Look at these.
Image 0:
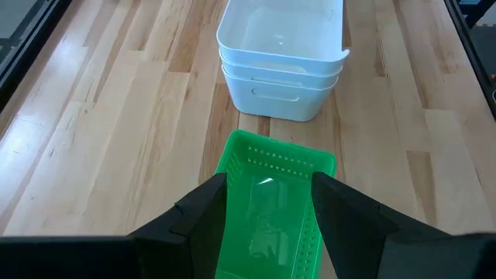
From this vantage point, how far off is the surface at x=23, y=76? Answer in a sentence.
The camera sees the surface at x=23, y=76 at a depth of 15.9 inches.

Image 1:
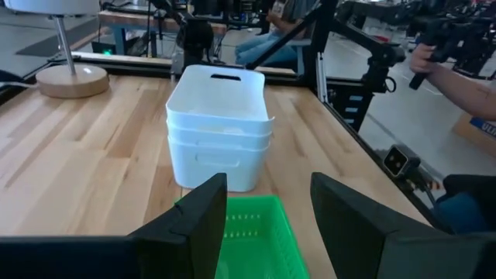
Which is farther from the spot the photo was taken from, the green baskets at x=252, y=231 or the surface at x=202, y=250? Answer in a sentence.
Looking at the green baskets at x=252, y=231 and the surface at x=202, y=250, the one further back is the green baskets at x=252, y=231.

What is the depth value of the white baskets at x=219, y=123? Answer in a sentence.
In camera coordinates, the white baskets at x=219, y=123 has a depth of 11.8 inches.

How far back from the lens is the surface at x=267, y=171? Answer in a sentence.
The surface at x=267, y=171 appears at a camera distance of 16.5 inches.

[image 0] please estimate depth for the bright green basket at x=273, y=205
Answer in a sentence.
The bright green basket at x=273, y=205 sits 11.7 inches from the camera.

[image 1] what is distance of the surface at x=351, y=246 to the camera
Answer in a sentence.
The surface at x=351, y=246 appears at a camera distance of 2.9 inches.

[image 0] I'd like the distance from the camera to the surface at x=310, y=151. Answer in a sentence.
The camera is separated from the surface at x=310, y=151 by 10.2 inches.

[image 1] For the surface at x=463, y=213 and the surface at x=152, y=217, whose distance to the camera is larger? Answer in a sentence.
Comparing the surface at x=152, y=217 and the surface at x=463, y=213, the more distant object is the surface at x=463, y=213.

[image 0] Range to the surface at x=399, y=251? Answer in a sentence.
The surface at x=399, y=251 lies at roughly 2.1 inches from the camera.

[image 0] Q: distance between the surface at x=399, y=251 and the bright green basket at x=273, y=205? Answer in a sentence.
Taking depth into account, the surface at x=399, y=251 and the bright green basket at x=273, y=205 are 9.8 inches apart.

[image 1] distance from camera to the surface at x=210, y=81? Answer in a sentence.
The range from the camera to the surface at x=210, y=81 is 18.1 inches.

